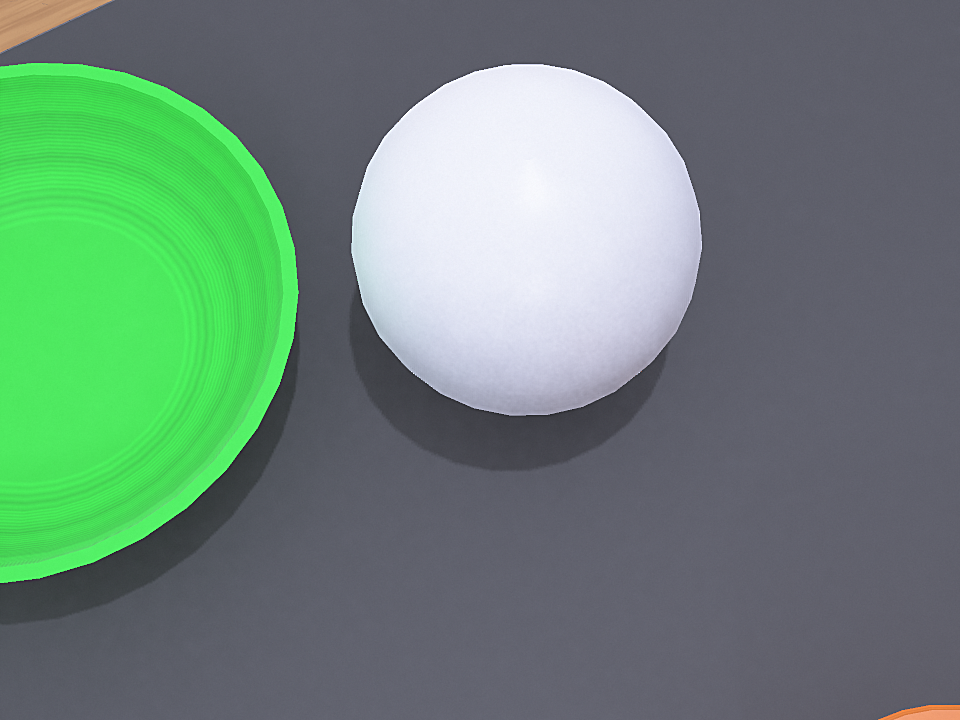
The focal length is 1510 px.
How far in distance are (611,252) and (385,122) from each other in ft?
0.326

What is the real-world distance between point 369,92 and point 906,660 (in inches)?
6.73

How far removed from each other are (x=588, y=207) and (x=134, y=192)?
11.7cm

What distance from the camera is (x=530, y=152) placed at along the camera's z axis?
263mm

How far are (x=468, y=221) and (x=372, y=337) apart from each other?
0.068 m

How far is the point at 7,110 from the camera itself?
32.7 centimetres

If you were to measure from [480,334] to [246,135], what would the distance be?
0.344ft

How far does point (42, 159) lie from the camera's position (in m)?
0.332

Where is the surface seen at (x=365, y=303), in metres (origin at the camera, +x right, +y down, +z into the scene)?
(-0.022, -0.011, 0.290)

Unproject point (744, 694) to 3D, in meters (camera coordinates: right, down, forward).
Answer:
(0.051, 0.065, 0.293)

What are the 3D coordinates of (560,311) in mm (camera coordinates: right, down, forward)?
(14, -8, 265)

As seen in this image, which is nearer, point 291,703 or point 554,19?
point 291,703

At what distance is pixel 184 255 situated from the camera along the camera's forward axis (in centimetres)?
32.7

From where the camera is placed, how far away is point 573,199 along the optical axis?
0.859ft

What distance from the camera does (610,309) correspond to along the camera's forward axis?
10.52 inches

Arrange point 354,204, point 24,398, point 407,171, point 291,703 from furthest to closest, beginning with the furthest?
point 354,204 > point 24,398 > point 291,703 > point 407,171

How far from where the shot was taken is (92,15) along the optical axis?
0.359 meters

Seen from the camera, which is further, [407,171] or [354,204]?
[354,204]

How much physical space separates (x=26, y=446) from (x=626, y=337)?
0.128 metres

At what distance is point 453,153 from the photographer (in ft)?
0.875

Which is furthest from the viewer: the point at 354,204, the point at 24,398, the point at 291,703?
the point at 354,204

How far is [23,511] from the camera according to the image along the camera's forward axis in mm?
304

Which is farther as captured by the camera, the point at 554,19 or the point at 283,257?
the point at 554,19
